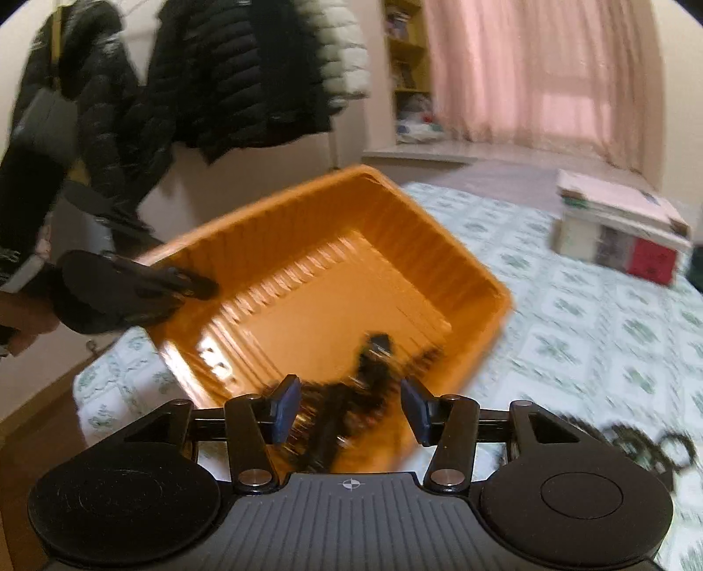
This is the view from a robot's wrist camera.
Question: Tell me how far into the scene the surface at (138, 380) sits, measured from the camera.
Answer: Approximately 288mm.

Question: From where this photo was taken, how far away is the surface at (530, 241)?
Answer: Approximately 484mm.

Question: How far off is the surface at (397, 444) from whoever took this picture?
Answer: Approximately 179mm.

